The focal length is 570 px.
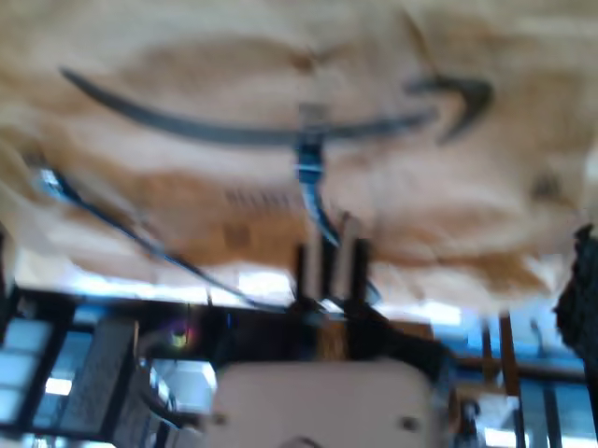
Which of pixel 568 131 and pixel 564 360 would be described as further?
pixel 564 360

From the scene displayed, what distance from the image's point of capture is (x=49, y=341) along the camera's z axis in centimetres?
252.2

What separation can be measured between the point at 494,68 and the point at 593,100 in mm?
71

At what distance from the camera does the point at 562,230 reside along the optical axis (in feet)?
1.481

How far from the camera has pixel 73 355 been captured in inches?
99.50

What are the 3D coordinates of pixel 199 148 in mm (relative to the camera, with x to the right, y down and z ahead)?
(-71, -57, 415)

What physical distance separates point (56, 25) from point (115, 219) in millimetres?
196

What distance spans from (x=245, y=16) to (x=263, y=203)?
0.552 ft

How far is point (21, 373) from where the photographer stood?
243.4 cm

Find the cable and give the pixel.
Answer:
(313,187)

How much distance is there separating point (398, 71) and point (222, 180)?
16.1 cm

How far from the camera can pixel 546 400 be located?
2.673 metres

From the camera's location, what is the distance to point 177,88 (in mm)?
370

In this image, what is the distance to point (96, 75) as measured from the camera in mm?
367

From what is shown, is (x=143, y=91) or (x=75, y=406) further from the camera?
(x=75, y=406)

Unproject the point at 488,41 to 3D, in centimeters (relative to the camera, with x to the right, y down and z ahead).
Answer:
(11.4, -11.1, 34.1)

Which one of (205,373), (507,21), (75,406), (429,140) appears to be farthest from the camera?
(75,406)

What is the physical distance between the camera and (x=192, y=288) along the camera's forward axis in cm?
56.8
